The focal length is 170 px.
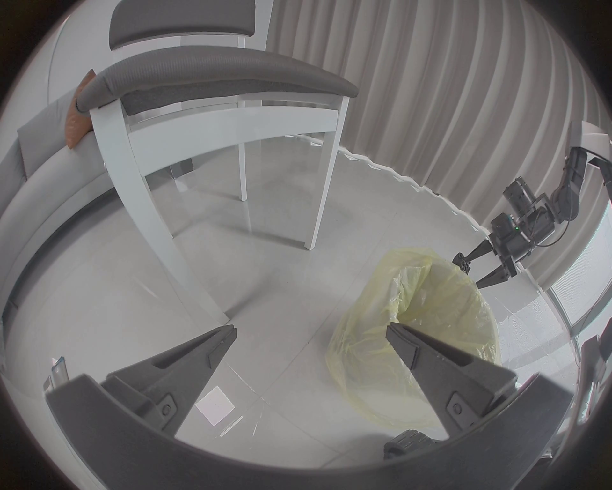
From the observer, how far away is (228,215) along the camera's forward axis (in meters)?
0.561

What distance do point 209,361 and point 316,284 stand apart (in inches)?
15.07

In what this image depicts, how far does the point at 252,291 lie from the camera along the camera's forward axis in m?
0.399

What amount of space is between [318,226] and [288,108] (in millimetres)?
309

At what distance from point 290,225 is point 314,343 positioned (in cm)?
37.7

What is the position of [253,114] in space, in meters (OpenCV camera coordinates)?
(-0.054, -0.134, 0.139)

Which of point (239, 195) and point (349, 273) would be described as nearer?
point (349, 273)

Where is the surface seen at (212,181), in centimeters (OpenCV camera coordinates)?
(-44.7, -30.4, 70.2)

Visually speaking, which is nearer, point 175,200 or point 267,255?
point 267,255

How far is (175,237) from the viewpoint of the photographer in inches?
18.37

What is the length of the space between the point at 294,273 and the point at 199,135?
38.4cm

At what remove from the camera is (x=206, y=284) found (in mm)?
390

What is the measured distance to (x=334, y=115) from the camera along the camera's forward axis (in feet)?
0.771

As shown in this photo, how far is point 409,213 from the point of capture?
0.761 meters

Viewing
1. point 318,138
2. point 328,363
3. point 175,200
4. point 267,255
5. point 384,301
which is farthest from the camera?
point 318,138

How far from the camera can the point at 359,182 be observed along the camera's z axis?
884 mm

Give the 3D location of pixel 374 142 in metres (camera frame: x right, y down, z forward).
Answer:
(0.508, -0.763, 1.067)

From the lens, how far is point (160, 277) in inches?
14.75

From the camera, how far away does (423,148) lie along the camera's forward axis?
0.891 meters

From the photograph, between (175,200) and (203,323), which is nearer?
(203,323)

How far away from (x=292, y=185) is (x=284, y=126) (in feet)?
1.923

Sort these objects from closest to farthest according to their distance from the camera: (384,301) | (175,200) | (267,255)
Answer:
1. (384,301)
2. (267,255)
3. (175,200)

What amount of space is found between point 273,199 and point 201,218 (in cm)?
28.6
